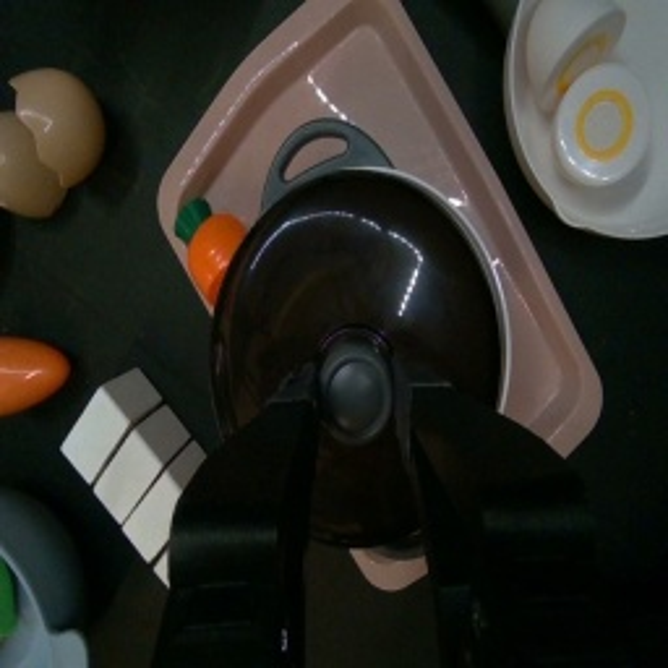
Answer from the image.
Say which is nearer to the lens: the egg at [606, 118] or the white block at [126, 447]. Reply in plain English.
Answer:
In this photo, of the egg at [606, 118] and the white block at [126, 447], the one closer to the camera is the egg.
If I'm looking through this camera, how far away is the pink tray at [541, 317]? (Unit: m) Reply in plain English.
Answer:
Along the camera's viewing axis, the pink tray at [541, 317] is 0.218m out.
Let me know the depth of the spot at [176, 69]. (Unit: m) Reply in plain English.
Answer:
The distance between the lens and the spot at [176, 69] is 0.237m.
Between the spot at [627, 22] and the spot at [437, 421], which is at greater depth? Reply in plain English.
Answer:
Between the spot at [627, 22] and the spot at [437, 421], the greater distance from the camera belongs to the spot at [627, 22].
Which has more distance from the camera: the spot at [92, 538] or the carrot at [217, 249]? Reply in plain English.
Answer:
Between the carrot at [217, 249] and the spot at [92, 538], the one lying at greater depth is the spot at [92, 538].
